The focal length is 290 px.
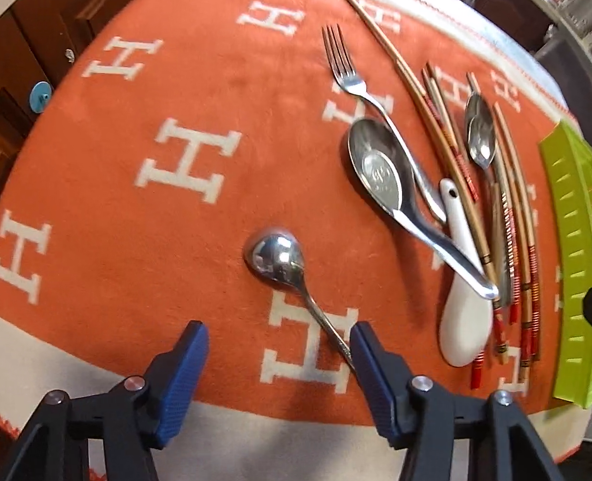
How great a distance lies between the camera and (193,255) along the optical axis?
138 mm

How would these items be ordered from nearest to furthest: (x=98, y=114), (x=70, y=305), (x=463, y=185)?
(x=70, y=305), (x=98, y=114), (x=463, y=185)

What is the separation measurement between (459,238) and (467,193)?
3.5 cm

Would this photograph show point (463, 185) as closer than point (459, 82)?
Yes

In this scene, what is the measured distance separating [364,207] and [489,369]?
14.7 cm

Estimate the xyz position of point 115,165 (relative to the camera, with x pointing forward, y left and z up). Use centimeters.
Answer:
(13.8, 10.0, 4.3)

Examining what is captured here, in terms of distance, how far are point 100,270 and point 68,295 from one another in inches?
0.96

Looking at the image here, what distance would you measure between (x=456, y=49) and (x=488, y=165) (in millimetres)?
164

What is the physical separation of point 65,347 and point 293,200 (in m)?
0.147

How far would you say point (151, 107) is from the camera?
0.494 ft

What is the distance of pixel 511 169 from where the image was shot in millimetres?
212

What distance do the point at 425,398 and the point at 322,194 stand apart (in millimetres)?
118

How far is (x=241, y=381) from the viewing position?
0.129 meters

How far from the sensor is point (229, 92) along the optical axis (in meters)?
0.164

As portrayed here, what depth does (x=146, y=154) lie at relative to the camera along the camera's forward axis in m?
0.144

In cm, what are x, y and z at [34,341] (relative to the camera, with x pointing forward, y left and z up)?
(10.6, 14.1, -5.5)

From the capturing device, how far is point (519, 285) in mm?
184

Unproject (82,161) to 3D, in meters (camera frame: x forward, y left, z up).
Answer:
(0.134, 0.123, 0.047)

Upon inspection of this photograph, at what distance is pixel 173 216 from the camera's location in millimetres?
140

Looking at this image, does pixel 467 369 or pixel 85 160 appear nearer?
pixel 85 160

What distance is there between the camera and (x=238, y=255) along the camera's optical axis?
0.143 m

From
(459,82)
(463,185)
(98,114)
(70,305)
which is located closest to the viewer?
(70,305)
